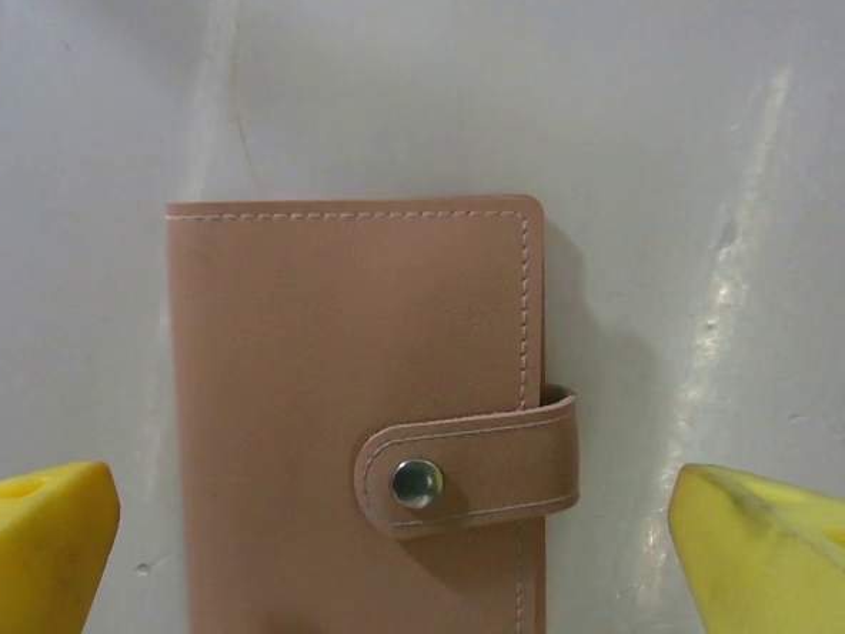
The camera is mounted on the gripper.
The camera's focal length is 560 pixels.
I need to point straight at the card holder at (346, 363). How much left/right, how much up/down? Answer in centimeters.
The gripper is lined up with the card holder once it moves 0.9 centimeters left and 1.4 centimeters up.
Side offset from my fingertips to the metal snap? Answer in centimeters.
For the fingers to line up with the metal snap, the hand should shift 0.4 centimeters right.
